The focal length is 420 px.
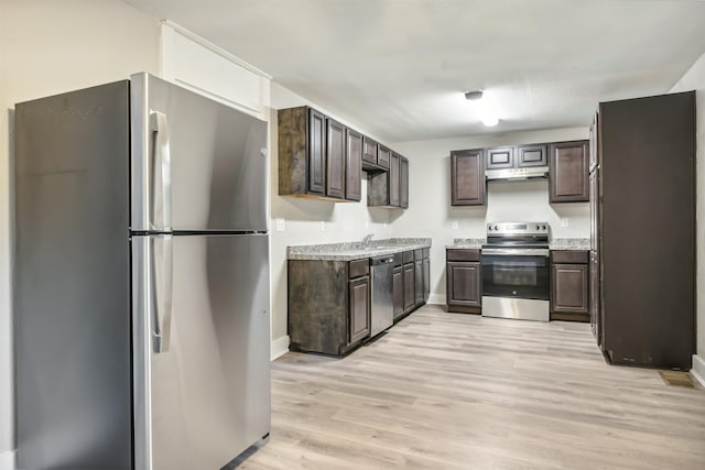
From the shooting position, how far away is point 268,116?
3611mm

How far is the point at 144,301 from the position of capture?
1532 mm

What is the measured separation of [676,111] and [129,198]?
3.81 meters

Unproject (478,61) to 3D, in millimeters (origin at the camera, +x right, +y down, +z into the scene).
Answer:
(979, -1351, 3264)

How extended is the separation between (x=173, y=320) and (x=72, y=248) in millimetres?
534

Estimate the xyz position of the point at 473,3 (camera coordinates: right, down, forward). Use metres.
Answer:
(0.69, -1.33, 2.42)

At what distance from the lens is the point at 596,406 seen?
2600mm

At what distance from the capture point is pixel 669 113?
10.7ft

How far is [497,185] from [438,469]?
4567 millimetres

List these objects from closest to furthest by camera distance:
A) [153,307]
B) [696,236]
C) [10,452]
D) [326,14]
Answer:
[153,307] < [10,452] < [326,14] < [696,236]

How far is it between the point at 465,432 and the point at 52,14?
3.01 m

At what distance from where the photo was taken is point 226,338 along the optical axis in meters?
1.88

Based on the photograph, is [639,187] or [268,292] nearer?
[268,292]

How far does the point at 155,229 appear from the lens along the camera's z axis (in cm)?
154

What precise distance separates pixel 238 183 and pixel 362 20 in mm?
1408

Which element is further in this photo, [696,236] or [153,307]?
[696,236]

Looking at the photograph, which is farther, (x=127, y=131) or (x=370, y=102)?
(x=370, y=102)

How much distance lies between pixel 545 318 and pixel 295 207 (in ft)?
10.8

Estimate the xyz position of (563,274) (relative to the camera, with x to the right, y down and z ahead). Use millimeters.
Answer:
(2518, 473, 5020)

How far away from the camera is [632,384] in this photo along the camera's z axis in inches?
117

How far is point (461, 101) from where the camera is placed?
432 cm

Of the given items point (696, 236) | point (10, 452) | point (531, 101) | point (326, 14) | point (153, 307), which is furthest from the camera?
point (531, 101)

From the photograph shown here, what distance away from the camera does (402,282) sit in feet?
16.3
